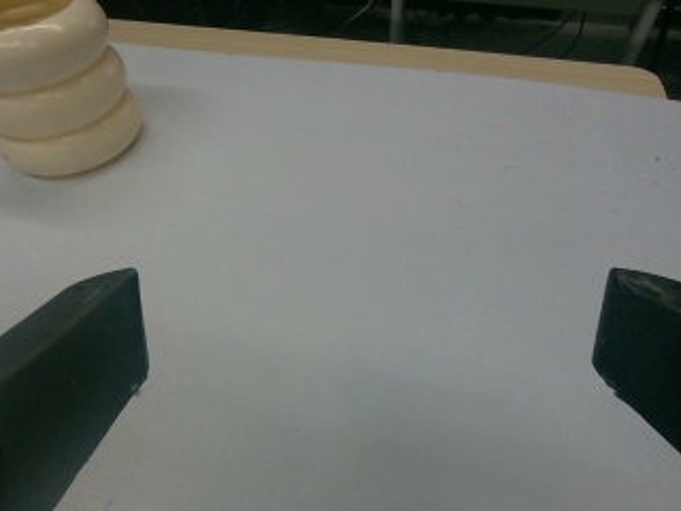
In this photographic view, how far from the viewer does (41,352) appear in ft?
0.195

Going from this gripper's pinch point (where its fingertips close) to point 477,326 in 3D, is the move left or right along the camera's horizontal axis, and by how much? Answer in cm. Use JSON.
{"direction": "right", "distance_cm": 6.5}

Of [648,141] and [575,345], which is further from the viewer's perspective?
[648,141]

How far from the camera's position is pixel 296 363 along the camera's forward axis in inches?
8.92

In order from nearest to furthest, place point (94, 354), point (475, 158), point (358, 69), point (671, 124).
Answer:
point (94, 354) → point (475, 158) → point (671, 124) → point (358, 69)

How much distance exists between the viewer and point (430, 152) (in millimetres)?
346

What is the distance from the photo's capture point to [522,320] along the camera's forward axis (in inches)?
9.53

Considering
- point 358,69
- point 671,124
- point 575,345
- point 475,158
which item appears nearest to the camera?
point 575,345

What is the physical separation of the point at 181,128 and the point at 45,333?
345 millimetres

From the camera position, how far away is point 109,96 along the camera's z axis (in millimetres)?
306

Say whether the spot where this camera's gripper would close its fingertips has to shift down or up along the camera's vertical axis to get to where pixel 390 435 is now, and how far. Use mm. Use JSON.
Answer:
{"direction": "down", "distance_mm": 72}

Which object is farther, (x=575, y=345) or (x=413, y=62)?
(x=413, y=62)

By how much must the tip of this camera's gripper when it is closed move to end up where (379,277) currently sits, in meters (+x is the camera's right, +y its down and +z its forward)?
(0.017, 0.006, 0.150)

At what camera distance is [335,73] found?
0.439 m

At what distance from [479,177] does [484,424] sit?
17.8 cm

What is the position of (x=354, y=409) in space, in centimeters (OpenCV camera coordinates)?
(0.6, 7.0, 21.0)

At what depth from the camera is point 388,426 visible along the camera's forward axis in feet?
0.670

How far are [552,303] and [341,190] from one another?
0.148m

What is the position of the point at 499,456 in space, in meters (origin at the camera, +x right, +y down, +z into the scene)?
(0.066, 0.084, 0.195)

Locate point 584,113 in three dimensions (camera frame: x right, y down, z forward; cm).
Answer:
(19.6, -11.4, 37.7)

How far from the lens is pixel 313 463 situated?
0.635ft

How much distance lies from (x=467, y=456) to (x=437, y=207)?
159 millimetres

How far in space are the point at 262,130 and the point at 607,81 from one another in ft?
1.096

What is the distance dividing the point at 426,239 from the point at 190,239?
146 millimetres

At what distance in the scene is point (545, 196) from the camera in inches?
12.13

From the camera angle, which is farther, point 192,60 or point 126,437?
point 192,60

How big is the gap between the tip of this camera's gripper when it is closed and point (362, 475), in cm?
11.4
